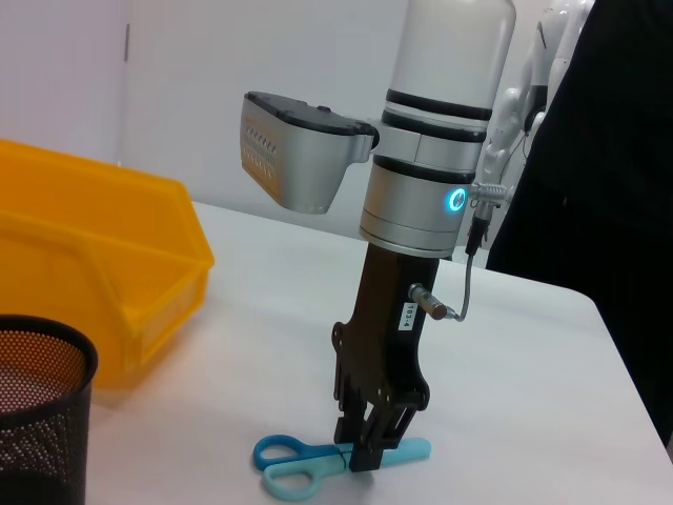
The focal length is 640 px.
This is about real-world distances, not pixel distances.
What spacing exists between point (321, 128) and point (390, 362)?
0.139 metres

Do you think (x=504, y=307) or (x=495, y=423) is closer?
(x=495, y=423)

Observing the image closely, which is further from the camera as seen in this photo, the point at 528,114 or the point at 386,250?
the point at 528,114

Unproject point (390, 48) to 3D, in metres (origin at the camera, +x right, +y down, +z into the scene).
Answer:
(0.074, -0.248, 0.776)

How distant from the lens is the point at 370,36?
771 millimetres

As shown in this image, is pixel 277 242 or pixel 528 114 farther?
pixel 528 114

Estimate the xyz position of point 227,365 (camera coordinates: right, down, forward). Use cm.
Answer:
(-7.9, 8.7, 50.0)

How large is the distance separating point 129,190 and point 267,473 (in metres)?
0.256

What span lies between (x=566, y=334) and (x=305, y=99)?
0.414 metres

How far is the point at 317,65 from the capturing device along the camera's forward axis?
790 millimetres

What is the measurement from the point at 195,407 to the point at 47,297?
0.400ft

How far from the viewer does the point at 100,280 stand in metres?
0.396

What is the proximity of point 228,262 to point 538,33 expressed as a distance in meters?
1.627

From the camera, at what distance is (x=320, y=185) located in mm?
310

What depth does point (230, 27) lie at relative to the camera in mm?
785

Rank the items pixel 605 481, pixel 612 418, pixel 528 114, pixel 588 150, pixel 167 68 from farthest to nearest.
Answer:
1. pixel 528 114
2. pixel 588 150
3. pixel 167 68
4. pixel 612 418
5. pixel 605 481

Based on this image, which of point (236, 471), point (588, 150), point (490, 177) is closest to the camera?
point (236, 471)

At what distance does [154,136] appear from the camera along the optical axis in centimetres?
84.4

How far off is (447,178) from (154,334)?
23.9 centimetres

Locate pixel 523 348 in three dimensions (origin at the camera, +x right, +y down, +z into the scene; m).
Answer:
(0.186, 0.090, 0.617)

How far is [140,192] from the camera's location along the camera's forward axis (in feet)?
1.699

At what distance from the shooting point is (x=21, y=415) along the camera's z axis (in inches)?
10.17

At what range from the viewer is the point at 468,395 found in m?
0.524
